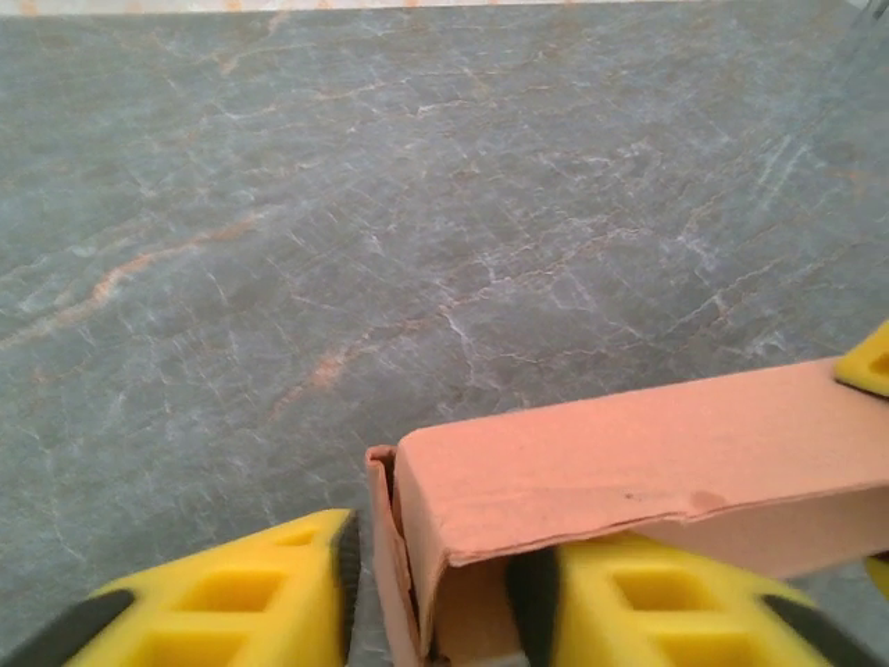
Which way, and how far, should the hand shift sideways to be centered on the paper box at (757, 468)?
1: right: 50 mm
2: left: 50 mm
1

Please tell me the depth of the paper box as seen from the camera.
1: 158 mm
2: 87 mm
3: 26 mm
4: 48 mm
2

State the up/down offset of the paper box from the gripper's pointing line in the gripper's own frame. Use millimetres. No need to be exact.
Up: 15 mm

